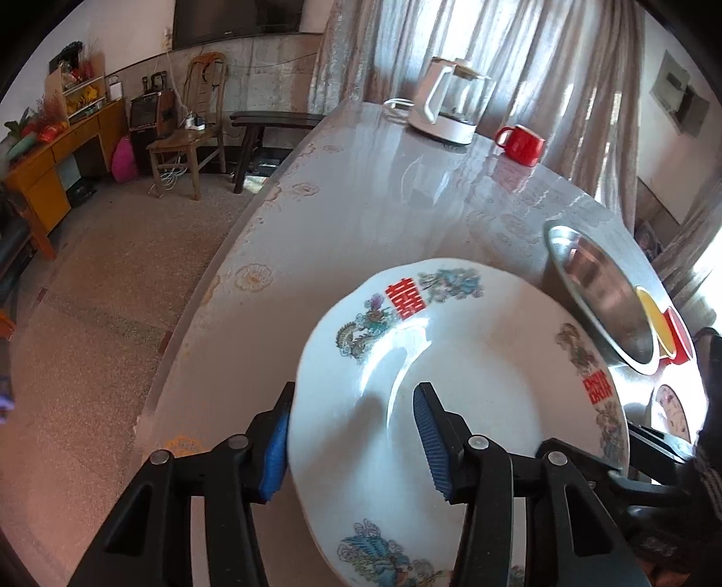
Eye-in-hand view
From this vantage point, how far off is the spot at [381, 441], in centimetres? Around 11.8 centimetres.
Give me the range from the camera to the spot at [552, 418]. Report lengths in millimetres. Around 130 millimetres.
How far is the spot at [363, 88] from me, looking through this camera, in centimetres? Around 123.9 centimetres.
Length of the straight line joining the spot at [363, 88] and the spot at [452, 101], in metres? Around 0.527 metres.
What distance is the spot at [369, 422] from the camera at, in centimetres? Around 11.8 centimetres.
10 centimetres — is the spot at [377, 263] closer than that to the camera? No.
